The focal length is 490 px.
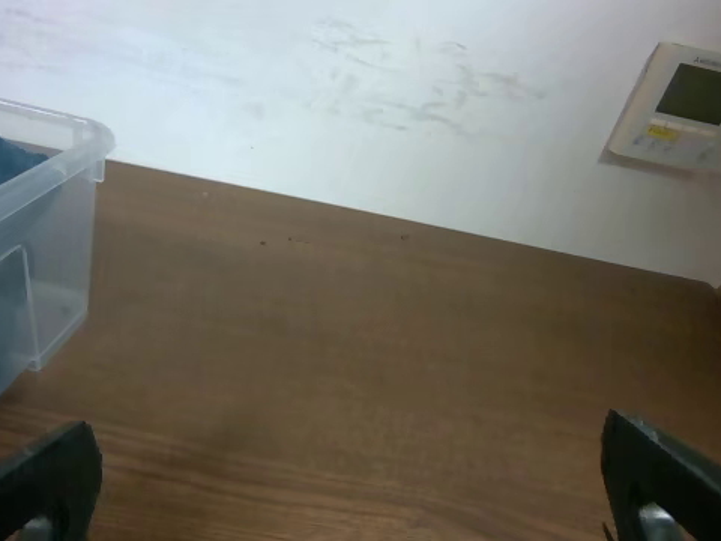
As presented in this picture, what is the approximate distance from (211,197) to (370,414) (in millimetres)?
346

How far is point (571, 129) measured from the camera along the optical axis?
60.1 centimetres

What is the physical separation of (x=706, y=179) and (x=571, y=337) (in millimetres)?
326

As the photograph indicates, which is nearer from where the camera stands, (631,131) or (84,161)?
(84,161)

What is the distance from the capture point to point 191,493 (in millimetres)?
258

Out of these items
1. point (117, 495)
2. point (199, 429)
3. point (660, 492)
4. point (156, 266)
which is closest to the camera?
point (660, 492)

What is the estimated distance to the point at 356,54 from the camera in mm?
548

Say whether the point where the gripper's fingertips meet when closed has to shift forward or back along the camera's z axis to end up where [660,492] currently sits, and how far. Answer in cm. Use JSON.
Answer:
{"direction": "back", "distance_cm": 2.3}

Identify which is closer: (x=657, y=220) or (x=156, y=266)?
(x=156, y=266)

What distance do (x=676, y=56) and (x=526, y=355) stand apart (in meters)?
0.39

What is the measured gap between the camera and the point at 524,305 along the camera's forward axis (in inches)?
20.75

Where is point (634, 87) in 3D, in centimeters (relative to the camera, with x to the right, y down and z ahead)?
(31.5, -21.1, 57.7)

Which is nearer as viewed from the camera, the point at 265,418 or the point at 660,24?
the point at 265,418

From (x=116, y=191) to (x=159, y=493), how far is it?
0.38m

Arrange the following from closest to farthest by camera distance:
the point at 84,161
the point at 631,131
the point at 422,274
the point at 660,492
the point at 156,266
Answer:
the point at 660,492 < the point at 84,161 < the point at 156,266 < the point at 422,274 < the point at 631,131

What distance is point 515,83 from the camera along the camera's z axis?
0.57 m

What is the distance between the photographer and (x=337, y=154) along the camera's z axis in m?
0.60

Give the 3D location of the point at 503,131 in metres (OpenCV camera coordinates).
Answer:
(0.172, -0.168, 0.598)

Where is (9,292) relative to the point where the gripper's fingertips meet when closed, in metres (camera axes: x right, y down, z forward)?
(-0.175, -0.023, 0.145)

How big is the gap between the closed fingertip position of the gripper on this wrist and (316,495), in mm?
205

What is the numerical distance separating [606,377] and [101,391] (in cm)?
41.3

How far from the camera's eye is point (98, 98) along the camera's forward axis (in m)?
0.56

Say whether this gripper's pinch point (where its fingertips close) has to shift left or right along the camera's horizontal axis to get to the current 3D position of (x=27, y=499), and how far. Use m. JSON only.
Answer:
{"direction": "left", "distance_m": 0.043}

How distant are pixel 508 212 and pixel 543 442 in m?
0.36

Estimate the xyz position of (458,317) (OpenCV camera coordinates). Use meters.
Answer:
(0.094, 0.045, 0.475)

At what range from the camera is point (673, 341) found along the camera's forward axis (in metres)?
0.54

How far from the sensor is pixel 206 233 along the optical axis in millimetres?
496
